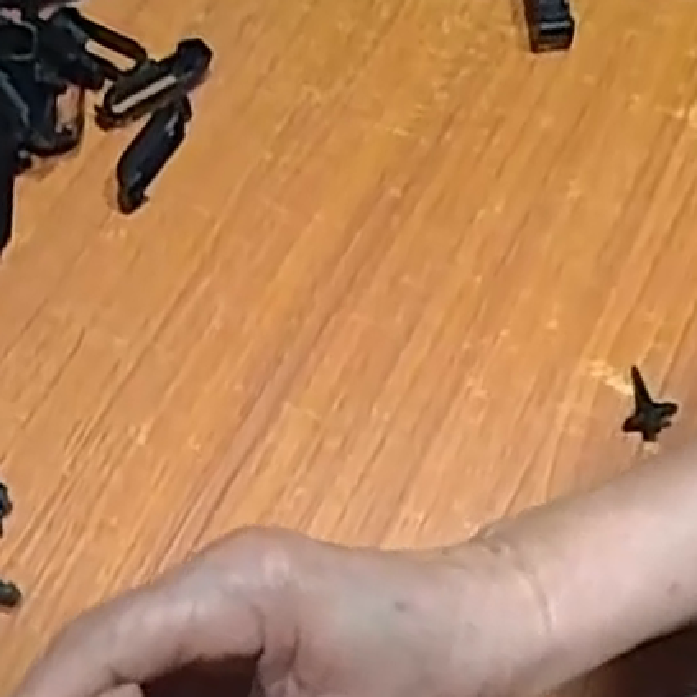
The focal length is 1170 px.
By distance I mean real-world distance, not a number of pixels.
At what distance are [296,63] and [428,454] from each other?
205mm

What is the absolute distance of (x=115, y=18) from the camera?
54.7 centimetres

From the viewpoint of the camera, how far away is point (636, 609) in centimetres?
31.0

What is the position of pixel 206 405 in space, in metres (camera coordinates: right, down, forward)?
(-0.054, 0.021, 0.437)

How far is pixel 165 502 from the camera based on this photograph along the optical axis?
0.416 metres

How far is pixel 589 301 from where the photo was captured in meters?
0.455

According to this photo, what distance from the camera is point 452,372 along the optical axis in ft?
1.436

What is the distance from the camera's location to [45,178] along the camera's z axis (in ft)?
1.640

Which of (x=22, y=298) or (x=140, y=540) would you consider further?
(x=22, y=298)

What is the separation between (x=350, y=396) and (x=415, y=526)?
56 millimetres

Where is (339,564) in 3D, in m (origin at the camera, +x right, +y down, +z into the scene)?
(-0.002, 0.054, 0.291)

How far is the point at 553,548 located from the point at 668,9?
0.308 metres

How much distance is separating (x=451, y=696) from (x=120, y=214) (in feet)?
0.888

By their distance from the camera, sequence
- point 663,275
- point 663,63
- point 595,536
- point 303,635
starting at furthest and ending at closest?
1. point 663,63
2. point 663,275
3. point 595,536
4. point 303,635

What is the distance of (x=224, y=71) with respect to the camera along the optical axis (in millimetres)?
531

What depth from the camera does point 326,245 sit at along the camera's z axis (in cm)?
47.4

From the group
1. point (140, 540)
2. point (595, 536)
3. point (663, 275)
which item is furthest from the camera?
point (663, 275)

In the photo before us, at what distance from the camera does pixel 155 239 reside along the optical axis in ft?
1.575

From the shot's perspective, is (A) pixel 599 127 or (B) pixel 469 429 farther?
(A) pixel 599 127

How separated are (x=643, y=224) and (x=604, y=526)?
0.189 m

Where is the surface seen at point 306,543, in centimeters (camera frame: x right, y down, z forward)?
(-1.1, 4.9, 29.0)

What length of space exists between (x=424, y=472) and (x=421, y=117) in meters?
0.169
